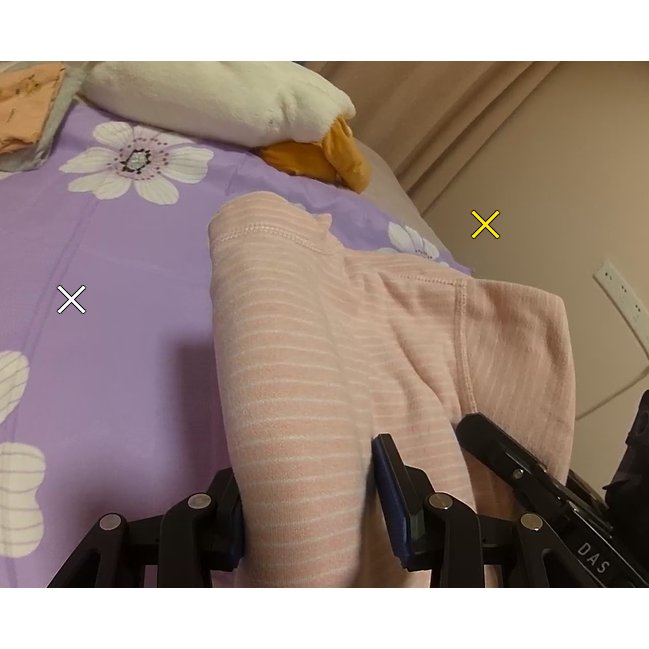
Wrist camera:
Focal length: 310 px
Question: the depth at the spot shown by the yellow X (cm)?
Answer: About 123.4 centimetres

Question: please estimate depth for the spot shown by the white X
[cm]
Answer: About 18.0 centimetres

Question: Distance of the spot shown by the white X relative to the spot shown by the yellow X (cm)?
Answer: About 146.0 centimetres

